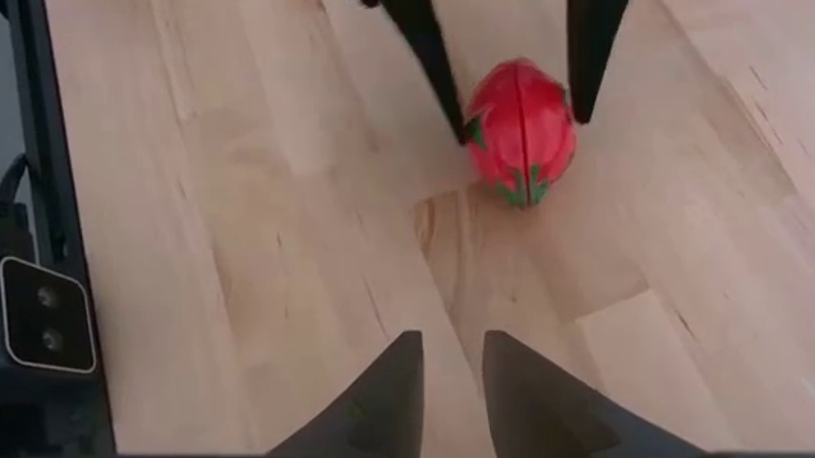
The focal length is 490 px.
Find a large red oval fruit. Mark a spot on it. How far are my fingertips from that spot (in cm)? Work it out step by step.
Where the fingertips would meet: at (459, 346), depth ≈ 10.9 cm
Large red oval fruit: at (519, 128), depth ≈ 20.1 cm
Forward = object depth - fingertip depth = 20.1 - 10.9 = 9.2 cm
Right of the fingertips ≈ 3.3 cm
Down from the fingertips ≈ -7.3 cm
Straight-line distance = √(forward² + right² + down²) = √(9.2² + 3.3² + (-7.3)²) = 12.2 cm
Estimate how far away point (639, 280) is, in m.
0.226
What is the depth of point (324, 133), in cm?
25.4
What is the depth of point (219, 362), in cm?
21.6
